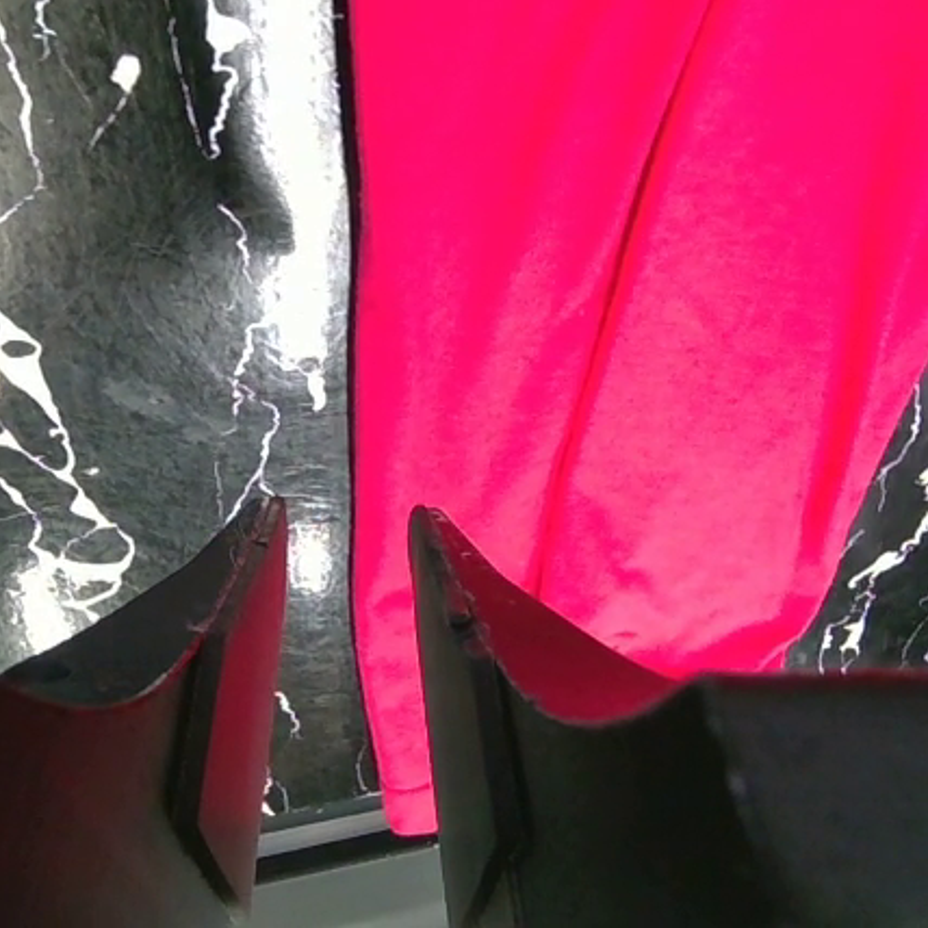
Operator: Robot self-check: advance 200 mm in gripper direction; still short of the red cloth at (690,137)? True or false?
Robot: false
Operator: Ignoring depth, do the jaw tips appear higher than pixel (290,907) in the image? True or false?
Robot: true
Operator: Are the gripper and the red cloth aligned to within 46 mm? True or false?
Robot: false
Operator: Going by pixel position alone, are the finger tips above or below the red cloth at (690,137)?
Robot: below
